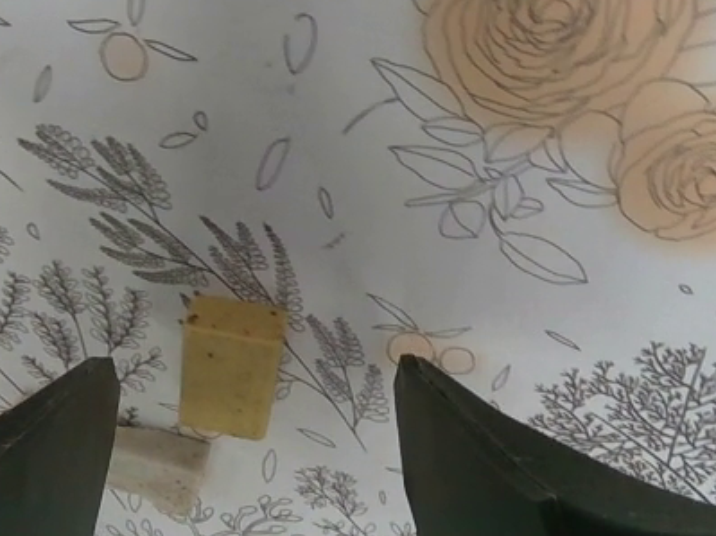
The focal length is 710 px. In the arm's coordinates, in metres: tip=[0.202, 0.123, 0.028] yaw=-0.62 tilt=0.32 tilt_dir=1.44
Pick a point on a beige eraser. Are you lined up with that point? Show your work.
Beige eraser: pixel (234, 337)
Going straight down, the gripper lands at: (259, 353)
Offset right in the picture ≈ -0.005 m
Offset up in the picture ≈ 0.004 m
Picture right, in the arm's axes = (cos(yaw), sin(yaw)) = (cos(-0.62), sin(-0.62)) = (0.814, -0.581)
Picture up, in the arm's axes = (-sin(yaw), cos(yaw)) = (0.581, 0.814)
Move = offset right × picture right + offset up × picture up = -0.005 × (0.814, -0.581) + 0.004 × (0.581, 0.814) = (-0.002, 0.006) m
Target = tip + move = (0.202, 0.123) + (-0.002, 0.006) = (0.200, 0.129) m
Length of the move = √((-0.002)² + 0.006²) = 0.006 m
Lined up (within 0.02 m)? 0.006 < 0.02, so yes
